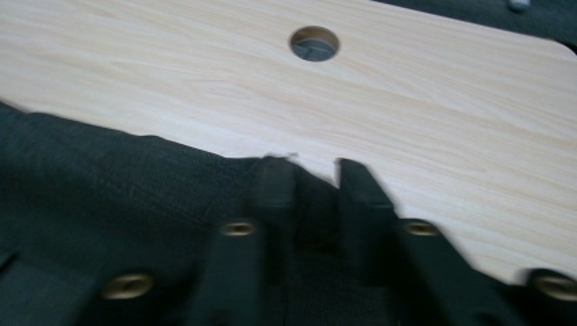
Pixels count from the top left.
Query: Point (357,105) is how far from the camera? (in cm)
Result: 25.5 centimeters
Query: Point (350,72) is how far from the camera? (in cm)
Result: 27.2 centimeters
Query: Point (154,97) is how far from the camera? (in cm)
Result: 25.5 centimeters
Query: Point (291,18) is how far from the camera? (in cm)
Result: 30.5 centimeters
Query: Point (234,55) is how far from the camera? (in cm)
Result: 28.0 centimeters
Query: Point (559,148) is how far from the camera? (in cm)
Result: 23.9 centimeters
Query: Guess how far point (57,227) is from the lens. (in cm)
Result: 20.0 centimeters
